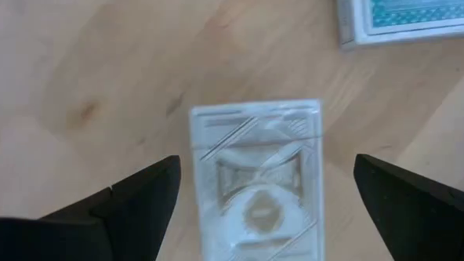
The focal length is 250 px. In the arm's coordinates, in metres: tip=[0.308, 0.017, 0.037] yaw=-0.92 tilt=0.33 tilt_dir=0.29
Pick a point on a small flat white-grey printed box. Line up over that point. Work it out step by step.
Small flat white-grey printed box: pixel (257, 178)
Going straight down, the gripper lands at: (258, 155)
Offset right in the image ≈ 0.000 m
Offset up in the image ≈ -0.012 m
Image right, in the arm's axes = (cos(yaw), sin(yaw)) = (cos(-0.92), sin(-0.92)) = (0.606, -0.796)
Image up, in the arm's axes = (-sin(yaw), cos(yaw)) = (0.796, 0.606)
Move = offset right × image right + offset up × image up = 0.000 × (0.606, -0.796) + (-0.012) × (0.796, 0.606) = (-0.010, -0.007) m
New position = tip + move = (0.308, 0.017) + (-0.010, -0.007) = (0.298, 0.010) m
Length of the move = √((-0.010)² + (-0.007)²) = 0.012 m
Lined up before moving (within 0.02 m)? 0.012 < 0.02, so yes
